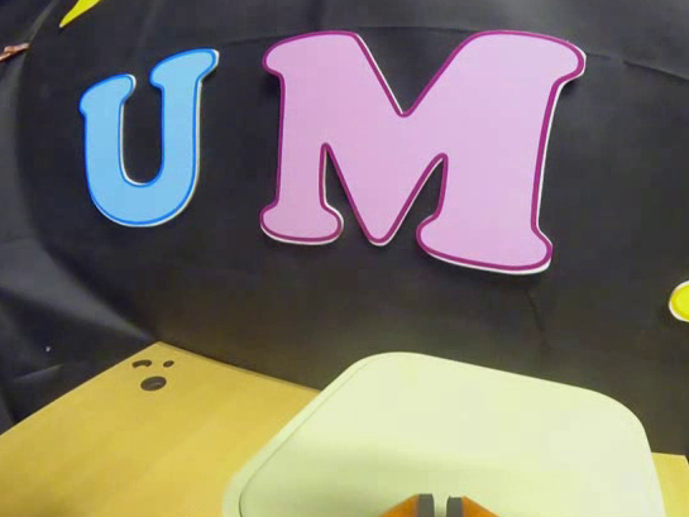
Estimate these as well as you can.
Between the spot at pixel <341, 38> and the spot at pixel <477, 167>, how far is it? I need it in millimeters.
Measured in 3D, the distance from the spot at pixel <477, 167> to the spot at pixel <341, 38> is 229 mm.
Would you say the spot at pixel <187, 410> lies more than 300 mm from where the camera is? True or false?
True.
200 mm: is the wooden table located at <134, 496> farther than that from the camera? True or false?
True.
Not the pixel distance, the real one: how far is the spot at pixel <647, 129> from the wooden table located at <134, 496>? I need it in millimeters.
The direct distance between the spot at pixel <647, 129> and the wooden table located at <134, 496> works out to 764 mm.
